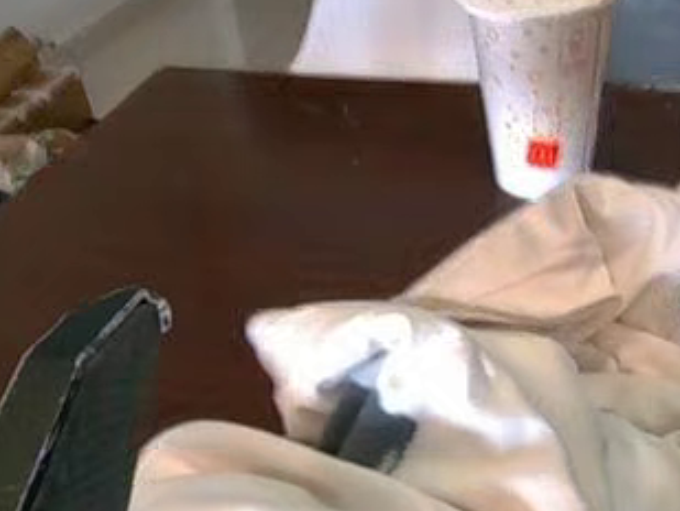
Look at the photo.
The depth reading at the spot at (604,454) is 21 centimeters.
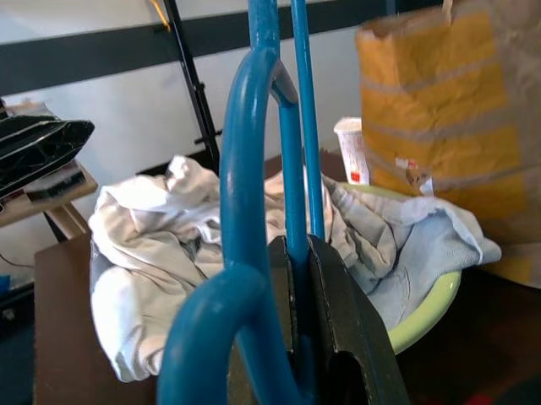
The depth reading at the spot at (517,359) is 26 centimeters.
